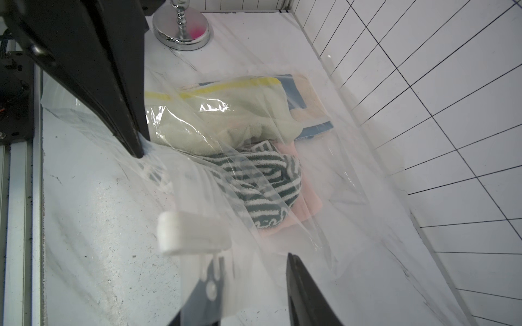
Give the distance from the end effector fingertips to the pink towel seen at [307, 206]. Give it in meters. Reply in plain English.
The gap from the gripper tips to the pink towel seen at [307, 206] is around 0.333 metres.
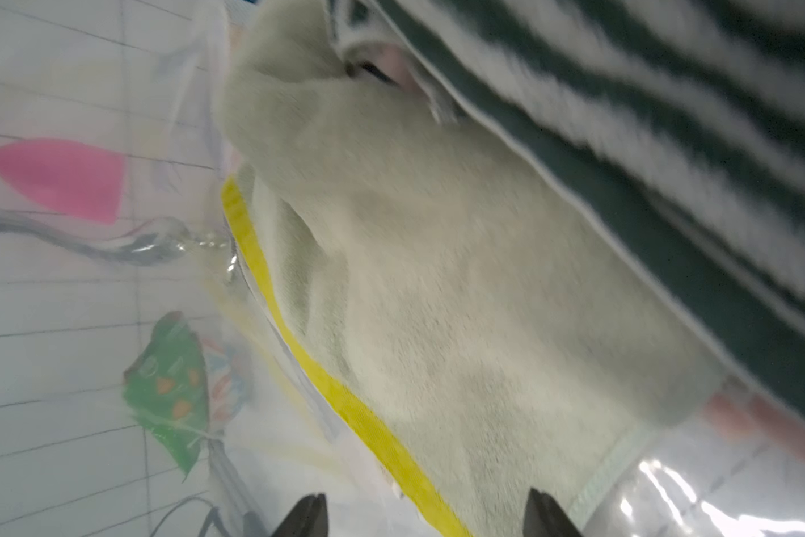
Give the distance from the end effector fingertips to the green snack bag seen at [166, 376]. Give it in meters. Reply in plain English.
The gap from the gripper tips to the green snack bag seen at [166, 376] is around 0.403 metres.
